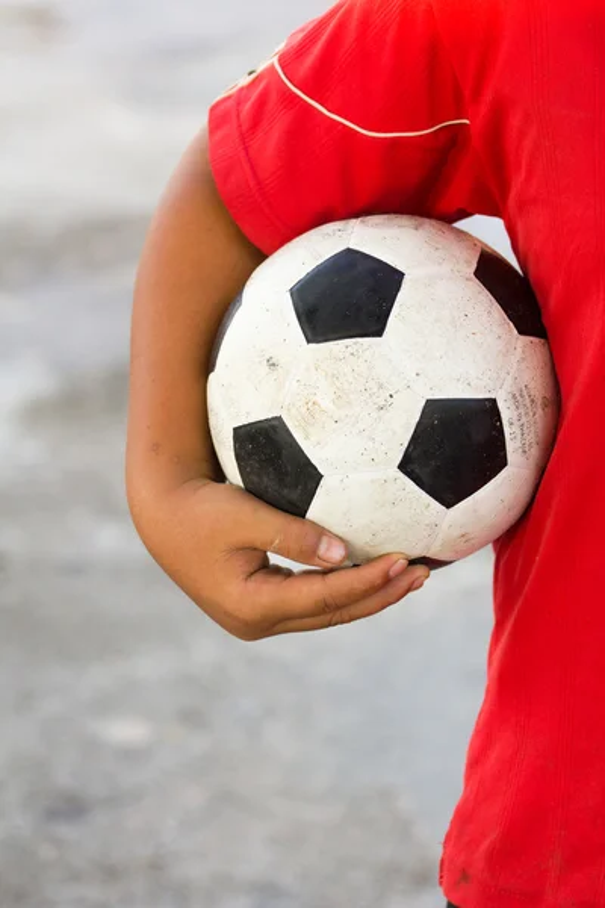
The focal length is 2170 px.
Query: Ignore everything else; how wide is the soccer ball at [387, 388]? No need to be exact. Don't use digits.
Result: Twenty-two centimetres.
